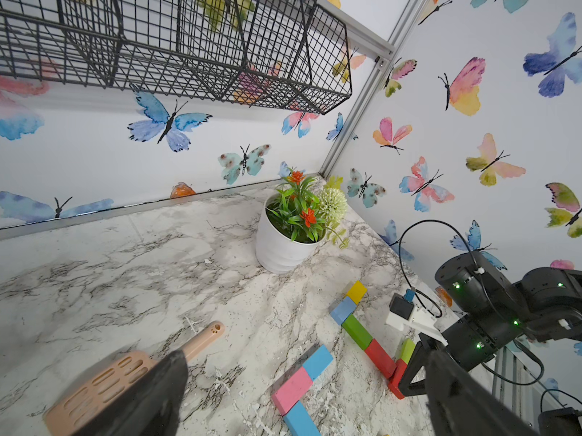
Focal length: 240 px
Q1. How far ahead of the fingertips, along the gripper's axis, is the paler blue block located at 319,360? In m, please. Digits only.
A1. 0.204

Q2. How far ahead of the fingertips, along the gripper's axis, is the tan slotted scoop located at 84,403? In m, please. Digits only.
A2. 0.086

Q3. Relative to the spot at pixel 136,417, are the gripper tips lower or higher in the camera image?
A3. higher

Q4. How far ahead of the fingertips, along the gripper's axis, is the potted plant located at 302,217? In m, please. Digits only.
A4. 0.307

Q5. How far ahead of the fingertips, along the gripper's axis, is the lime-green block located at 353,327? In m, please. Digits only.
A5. 0.279

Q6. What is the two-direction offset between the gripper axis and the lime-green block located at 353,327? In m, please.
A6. 0.096 right / 0.302 down

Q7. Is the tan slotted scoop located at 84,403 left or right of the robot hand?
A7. left

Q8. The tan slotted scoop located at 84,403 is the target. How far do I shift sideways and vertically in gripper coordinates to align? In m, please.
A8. 0.231 left / 0.186 down

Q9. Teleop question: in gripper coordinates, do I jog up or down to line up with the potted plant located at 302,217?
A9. down

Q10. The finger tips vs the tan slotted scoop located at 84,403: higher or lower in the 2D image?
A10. higher

